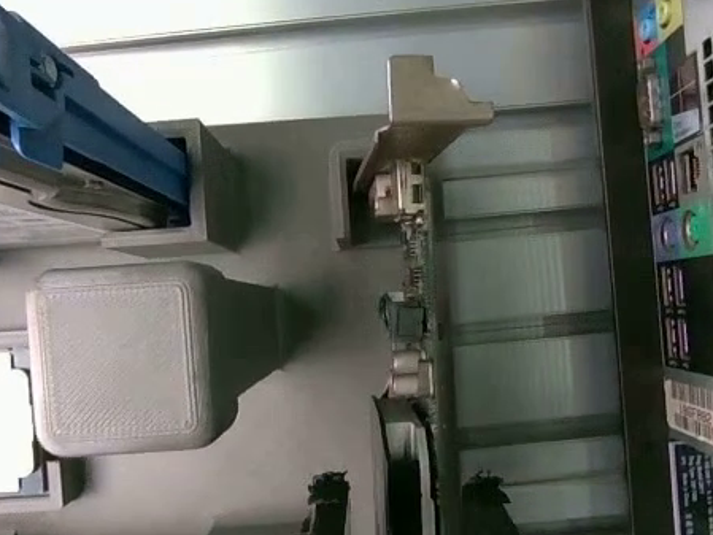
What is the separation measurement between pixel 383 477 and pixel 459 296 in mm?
94

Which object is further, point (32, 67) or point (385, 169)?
point (385, 169)

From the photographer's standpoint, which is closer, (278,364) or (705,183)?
(705,183)

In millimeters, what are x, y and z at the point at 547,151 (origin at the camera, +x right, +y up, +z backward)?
(71, 43, -235)

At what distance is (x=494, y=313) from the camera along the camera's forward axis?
0.234 meters

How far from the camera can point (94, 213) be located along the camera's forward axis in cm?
16.5

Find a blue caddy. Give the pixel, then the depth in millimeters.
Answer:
(8, 86), 97 millimeters

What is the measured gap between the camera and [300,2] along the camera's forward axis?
0.795 ft

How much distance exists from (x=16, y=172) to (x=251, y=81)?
13.6 centimetres

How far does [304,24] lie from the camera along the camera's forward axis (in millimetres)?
242

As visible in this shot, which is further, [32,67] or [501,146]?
[501,146]

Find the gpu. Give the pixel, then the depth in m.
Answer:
(413, 388), 0.163 m

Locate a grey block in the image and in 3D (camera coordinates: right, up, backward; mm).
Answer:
(127,356), at (-34, -13, -92)

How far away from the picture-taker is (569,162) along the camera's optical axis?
0.769 ft

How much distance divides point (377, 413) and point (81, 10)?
7.58 inches

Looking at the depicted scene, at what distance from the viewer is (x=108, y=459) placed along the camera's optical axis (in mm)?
229

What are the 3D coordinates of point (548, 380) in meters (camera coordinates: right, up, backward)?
(0.072, -0.043, -0.232)

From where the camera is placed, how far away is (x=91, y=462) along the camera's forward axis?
22.9 centimetres

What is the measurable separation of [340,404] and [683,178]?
138 mm

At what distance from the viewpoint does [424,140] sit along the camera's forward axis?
0.131 metres
